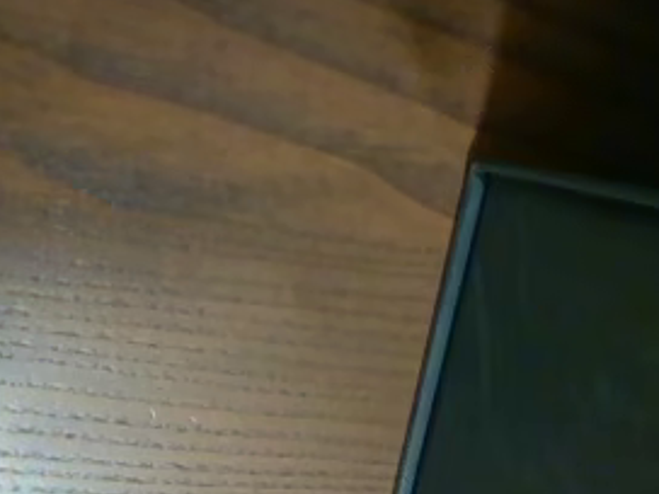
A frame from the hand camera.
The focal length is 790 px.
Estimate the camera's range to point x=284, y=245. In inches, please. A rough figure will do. 6 inches
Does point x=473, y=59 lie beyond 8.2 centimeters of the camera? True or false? true
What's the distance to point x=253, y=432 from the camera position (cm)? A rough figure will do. 16 centimeters
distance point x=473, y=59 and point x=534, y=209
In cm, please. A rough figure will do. 3 centimeters
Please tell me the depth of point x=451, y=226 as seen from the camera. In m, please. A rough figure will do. 0.17 meters
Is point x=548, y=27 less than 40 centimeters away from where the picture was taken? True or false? true
